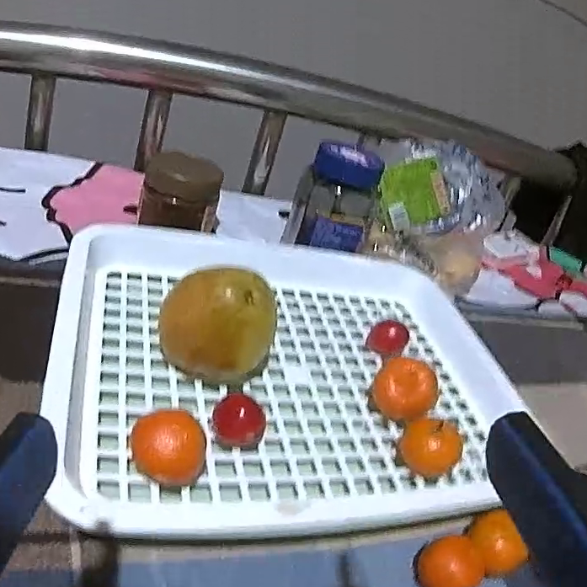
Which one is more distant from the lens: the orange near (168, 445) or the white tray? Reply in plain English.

Probably the white tray.

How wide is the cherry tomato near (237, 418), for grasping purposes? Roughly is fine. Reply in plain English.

3 cm wide.

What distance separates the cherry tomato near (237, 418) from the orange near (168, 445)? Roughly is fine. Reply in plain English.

About 5 cm apart.

